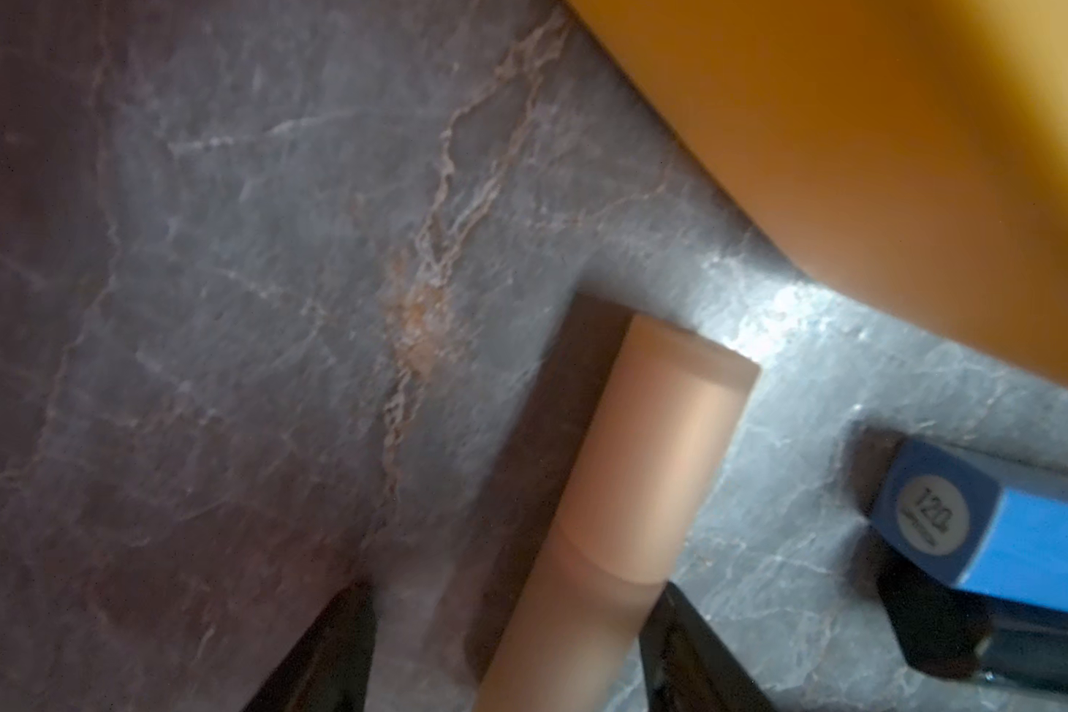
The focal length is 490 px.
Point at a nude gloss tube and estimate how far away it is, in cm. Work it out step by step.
Position in the image: (656, 505)
Endpoints: (548, 538), (663, 586)
Size in the image = sqrt((663 - 548)^2 + (586 - 538)^2) = 125 px
Real size ≈ 2.1 cm
Depth = focal length * real size / size in the image = 490 * 2.1 / 125 = 8.2 cm
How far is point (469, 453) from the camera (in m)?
0.091
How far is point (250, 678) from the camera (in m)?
0.099
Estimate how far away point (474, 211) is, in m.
0.081
